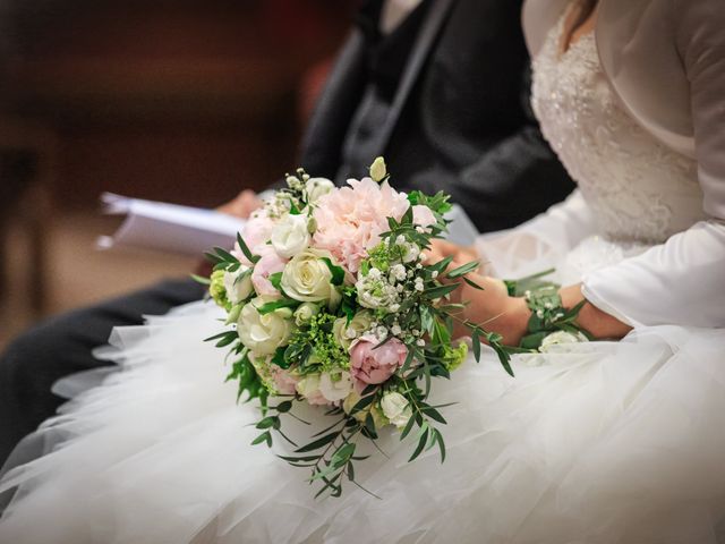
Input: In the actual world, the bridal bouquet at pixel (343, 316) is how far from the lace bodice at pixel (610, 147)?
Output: ~1.4 ft
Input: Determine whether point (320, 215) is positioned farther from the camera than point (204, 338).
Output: No
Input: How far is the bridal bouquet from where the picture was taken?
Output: ~4.4 ft
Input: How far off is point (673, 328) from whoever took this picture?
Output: ~4.6 ft
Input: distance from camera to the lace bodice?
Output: ~5.1 ft
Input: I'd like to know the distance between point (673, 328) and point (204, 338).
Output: ~1.9 ft
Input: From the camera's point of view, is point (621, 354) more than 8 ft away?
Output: No
